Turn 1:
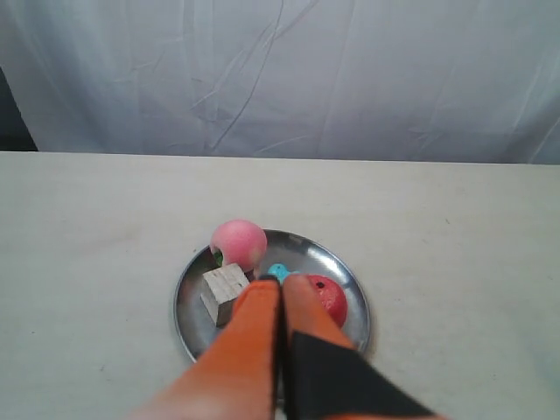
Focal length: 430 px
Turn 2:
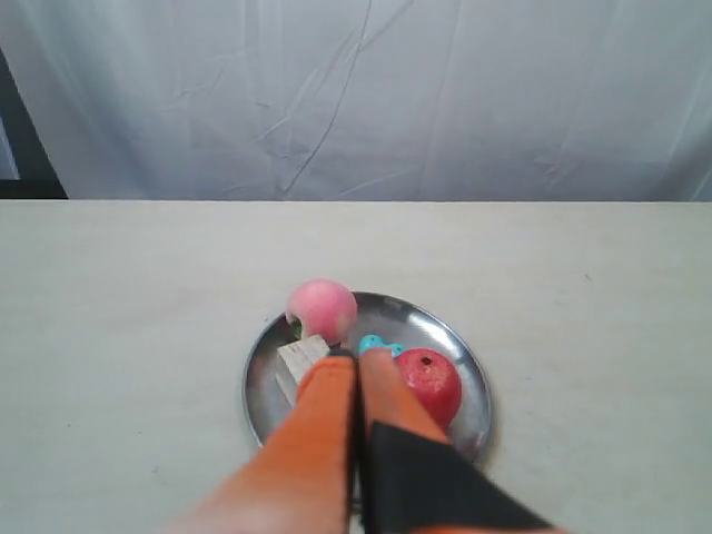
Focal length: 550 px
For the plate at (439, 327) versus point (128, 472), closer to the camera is point (128, 472).
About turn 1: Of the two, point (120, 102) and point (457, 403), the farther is point (120, 102).
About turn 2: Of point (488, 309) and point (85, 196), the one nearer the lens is point (488, 309).
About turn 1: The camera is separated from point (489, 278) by 70.1cm.
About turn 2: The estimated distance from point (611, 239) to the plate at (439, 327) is 38.7cm.
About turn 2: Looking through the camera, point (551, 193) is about 106.4cm away.
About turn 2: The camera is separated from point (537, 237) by 85.0cm.
